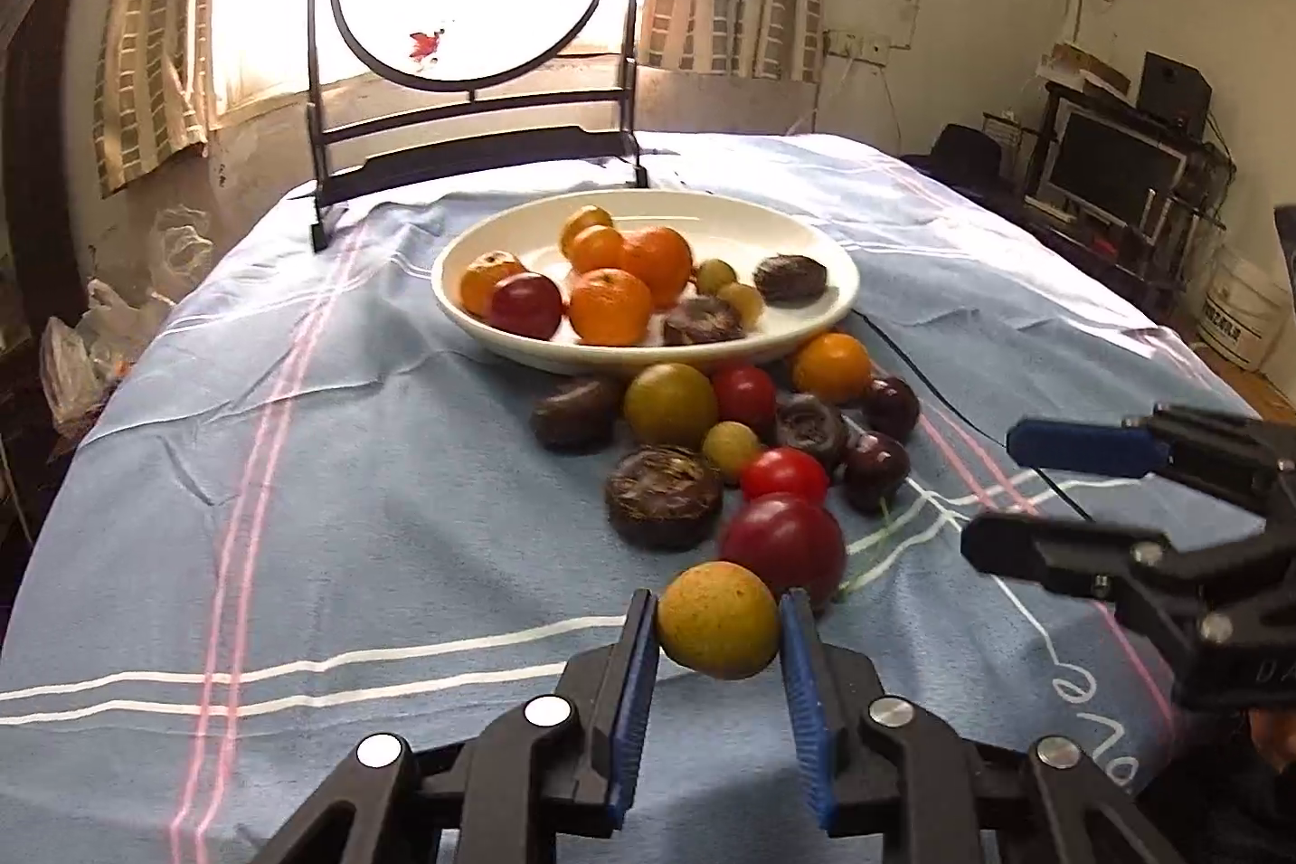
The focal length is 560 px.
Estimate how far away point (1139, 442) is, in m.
0.148
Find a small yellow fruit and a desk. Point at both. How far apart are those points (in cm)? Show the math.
Small yellow fruit: pixel (717, 621), depth ~ 10.9 cm
Desk: pixel (363, 528), depth ~ 18.5 cm
Offset across the image ~ 13.8 cm
Depth offset = 18.5 - 10.9 = 7.6 cm
Total distance = sqrt(offset across the image**2 + depth offset**2) = sqrt(13.8**2 + 7.6**2) = 15.8 cm
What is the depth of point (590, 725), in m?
0.079
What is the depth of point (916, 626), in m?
0.170
